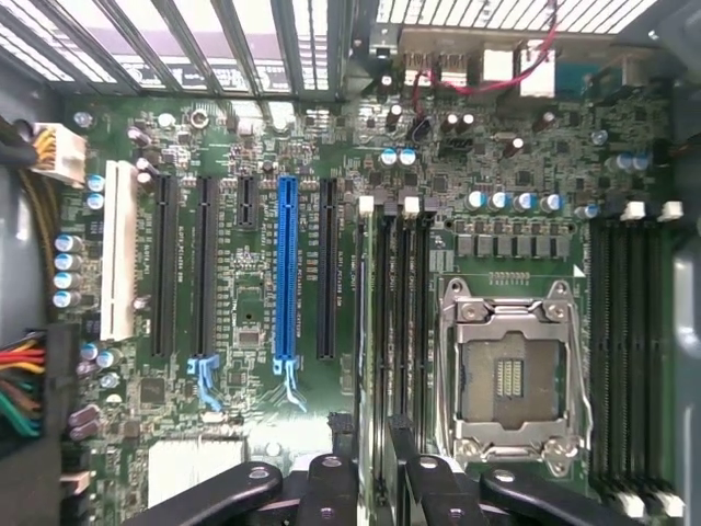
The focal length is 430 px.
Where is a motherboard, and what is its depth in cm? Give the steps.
Location: (451, 265)
Opposite edges: (60, 311), (668, 303)
Span in the image = sqrt((668 - 60)^2 + (311 - 303)^2) = 608 px
True span: about 31.6 cm
Distance = focal length * true span / span in the image = 430 * 31.6 / 608 = 22.3 cm
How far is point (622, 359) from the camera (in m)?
0.225
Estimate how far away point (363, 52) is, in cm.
20.8
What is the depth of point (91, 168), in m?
0.217
